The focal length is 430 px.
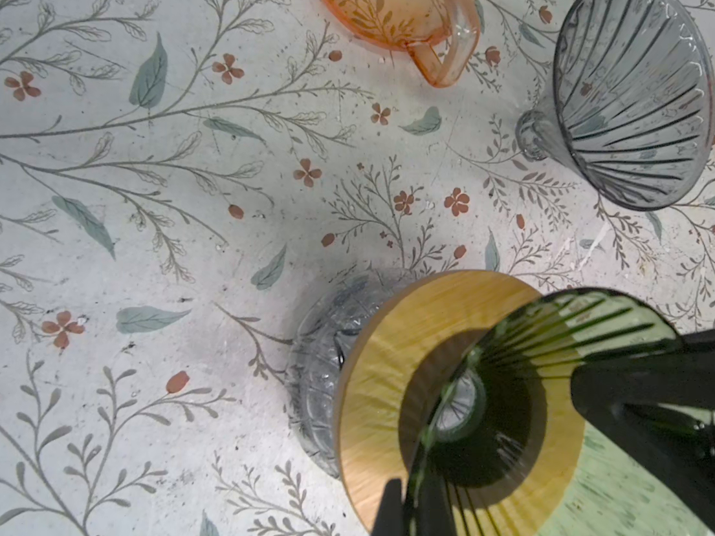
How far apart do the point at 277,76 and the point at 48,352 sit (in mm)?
166

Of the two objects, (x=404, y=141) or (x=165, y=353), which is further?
(x=404, y=141)

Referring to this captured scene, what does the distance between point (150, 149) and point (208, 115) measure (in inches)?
1.25

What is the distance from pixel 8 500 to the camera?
217 millimetres

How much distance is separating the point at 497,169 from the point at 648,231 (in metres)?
0.138

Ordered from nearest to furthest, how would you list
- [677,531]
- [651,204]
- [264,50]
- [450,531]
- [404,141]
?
[450,531], [677,531], [651,204], [264,50], [404,141]

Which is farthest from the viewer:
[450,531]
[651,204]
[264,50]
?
[264,50]

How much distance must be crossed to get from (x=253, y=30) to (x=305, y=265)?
12.0cm

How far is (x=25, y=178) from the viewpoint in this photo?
21.5cm

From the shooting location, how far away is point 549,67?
0.284 meters

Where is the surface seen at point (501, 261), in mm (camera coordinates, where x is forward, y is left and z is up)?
(277, -96, 4)

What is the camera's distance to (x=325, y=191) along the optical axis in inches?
9.76

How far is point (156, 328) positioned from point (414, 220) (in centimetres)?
14.7

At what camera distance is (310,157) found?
0.245 metres

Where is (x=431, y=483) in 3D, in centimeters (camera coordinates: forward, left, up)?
(9.3, -1.6, -4.3)

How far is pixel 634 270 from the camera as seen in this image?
1.001 feet

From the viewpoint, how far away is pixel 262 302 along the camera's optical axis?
241 mm

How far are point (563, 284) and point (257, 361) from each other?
0.205 m

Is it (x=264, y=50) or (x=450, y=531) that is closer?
(x=450, y=531)

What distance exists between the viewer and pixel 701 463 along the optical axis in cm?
11.4

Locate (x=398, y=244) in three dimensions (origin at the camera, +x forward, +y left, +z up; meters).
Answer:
(0.259, -0.026, 0.013)

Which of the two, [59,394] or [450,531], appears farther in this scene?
[59,394]

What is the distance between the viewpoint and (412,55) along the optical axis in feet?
0.750
